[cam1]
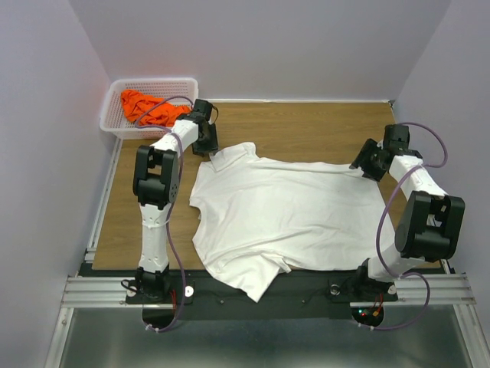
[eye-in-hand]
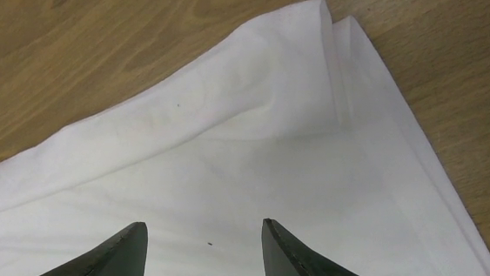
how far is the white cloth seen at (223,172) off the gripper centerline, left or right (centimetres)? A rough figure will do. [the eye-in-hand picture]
right 1 cm
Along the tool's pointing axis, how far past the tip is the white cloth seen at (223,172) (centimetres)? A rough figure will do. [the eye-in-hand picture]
~6 cm
